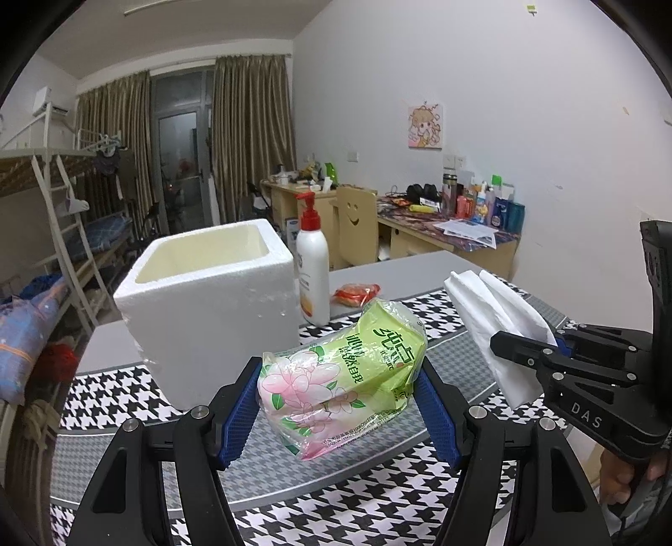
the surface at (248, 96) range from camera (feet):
8.9
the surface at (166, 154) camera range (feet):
8.8
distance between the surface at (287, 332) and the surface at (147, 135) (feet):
12.8
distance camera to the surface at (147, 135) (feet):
7.5
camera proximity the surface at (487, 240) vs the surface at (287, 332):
surface at (287, 332)
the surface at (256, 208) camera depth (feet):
9.6
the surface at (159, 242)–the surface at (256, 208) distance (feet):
9.6
